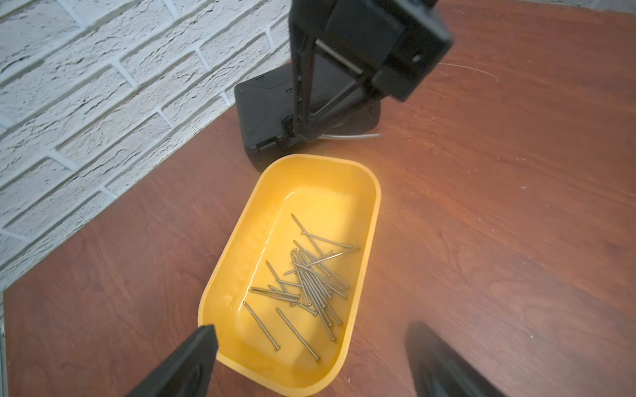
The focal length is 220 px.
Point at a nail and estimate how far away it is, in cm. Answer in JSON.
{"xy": [277, 346], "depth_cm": 26.5}
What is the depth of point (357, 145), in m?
0.39
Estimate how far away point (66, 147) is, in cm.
39.9
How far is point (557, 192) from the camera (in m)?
0.29
